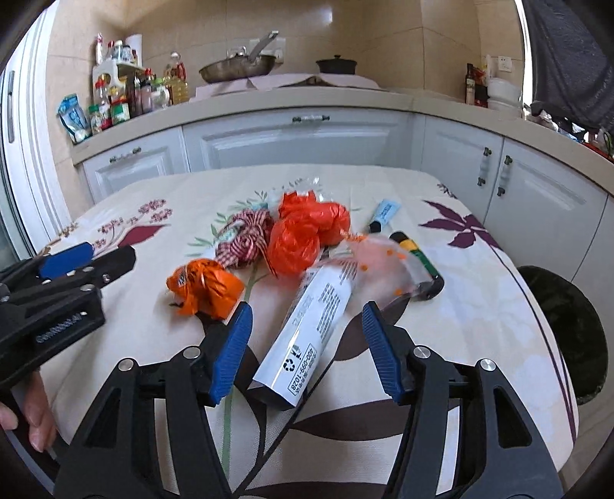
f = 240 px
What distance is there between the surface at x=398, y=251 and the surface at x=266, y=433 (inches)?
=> 5.5 inches
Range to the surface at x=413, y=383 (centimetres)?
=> 6.5 centimetres
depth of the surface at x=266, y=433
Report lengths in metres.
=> 0.094 metres
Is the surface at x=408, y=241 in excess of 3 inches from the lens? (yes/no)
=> yes
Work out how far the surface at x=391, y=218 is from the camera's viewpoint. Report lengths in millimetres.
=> 268 millimetres
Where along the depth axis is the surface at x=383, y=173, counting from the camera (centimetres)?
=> 41.6 centimetres
